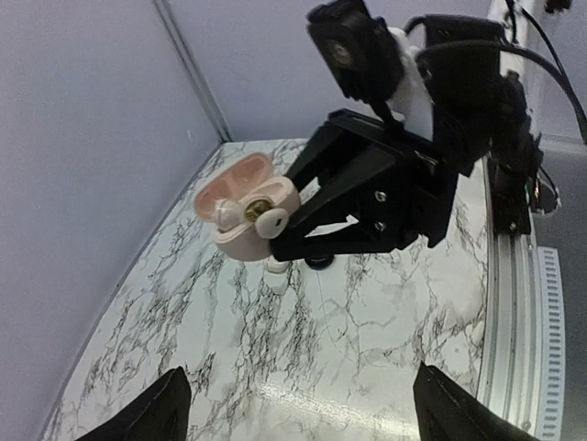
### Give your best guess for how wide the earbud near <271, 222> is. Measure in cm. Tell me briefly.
I'd put it at 1.8 centimetres.

